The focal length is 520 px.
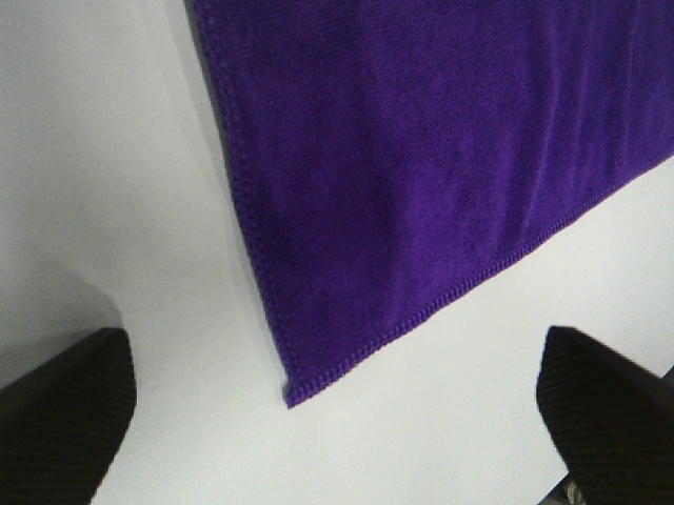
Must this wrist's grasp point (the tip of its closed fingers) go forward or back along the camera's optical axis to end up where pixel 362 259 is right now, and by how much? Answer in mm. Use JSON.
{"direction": "forward", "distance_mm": 40}

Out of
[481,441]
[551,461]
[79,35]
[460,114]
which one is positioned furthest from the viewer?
[551,461]

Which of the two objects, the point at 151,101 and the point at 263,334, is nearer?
the point at 151,101

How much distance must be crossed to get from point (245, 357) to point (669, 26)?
24.9cm

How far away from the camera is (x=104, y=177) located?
4.47 inches

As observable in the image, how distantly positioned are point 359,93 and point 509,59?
0.068m

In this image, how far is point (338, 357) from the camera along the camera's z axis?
0.532 feet

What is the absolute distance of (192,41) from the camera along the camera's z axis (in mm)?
119

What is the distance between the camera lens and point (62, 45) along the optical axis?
0.341 feet

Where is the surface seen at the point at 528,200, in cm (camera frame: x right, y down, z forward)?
(7.6, -1.2, 20.7)

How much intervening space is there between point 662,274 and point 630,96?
125 mm

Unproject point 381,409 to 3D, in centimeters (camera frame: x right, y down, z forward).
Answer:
(1.6, 6.3, 18.2)

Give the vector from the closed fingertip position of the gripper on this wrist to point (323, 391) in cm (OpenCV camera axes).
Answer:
(-0.3, 2.0, 4.4)

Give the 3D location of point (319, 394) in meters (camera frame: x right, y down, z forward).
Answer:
(-0.005, 0.052, 0.164)

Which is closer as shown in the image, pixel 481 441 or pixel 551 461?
pixel 481 441

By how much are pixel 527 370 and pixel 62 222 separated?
0.663ft

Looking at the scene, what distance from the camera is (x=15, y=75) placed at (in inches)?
3.96

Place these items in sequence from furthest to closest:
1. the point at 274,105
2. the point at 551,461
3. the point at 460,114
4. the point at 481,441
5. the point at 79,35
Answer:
the point at 551,461, the point at 481,441, the point at 460,114, the point at 274,105, the point at 79,35

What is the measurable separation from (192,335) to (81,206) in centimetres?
4.2

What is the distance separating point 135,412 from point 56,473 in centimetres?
3.8

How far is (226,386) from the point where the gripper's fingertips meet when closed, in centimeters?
3.8

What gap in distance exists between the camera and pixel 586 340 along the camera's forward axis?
0.109 metres

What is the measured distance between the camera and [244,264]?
0.454ft

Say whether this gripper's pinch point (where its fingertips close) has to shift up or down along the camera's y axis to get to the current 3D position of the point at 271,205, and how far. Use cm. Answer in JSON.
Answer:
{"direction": "up", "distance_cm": 3.8}

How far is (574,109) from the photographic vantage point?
0.705 feet

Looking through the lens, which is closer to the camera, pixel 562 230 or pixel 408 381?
pixel 408 381

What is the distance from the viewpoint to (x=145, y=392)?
0.424 ft
